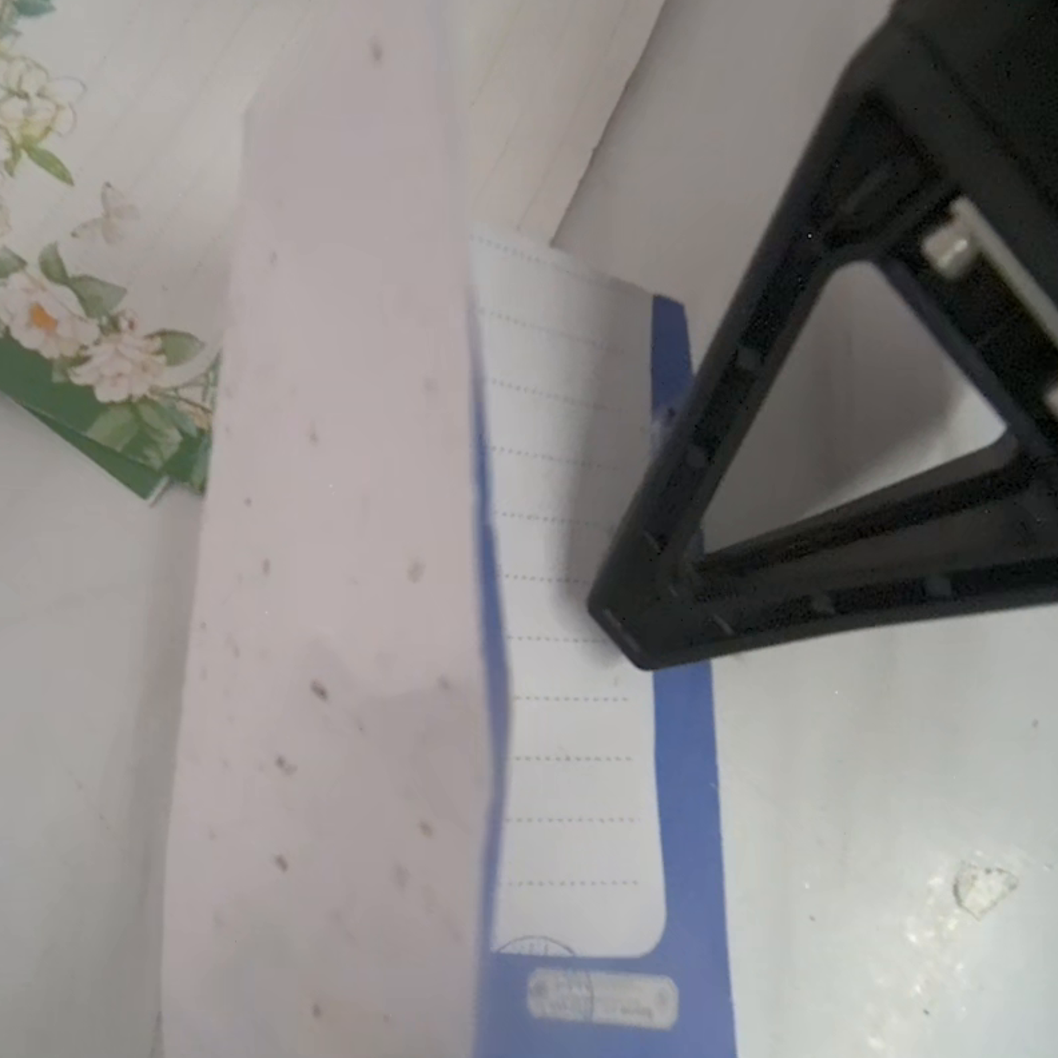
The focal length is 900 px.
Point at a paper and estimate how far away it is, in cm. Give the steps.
Pixel: (563, 321)
Opposite edges: (561, 256), (582, 955)
Size in pixels = sqrt((582 - 561)^2 + (955 - 256)^2) = 699 px
Real size: about 11.5 cm
Depth = focal length * real size / size in pixels = 900 * 11.5 / 699 = 14.8 cm
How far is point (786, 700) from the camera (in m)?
0.153
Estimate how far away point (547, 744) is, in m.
0.149
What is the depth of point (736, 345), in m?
0.107
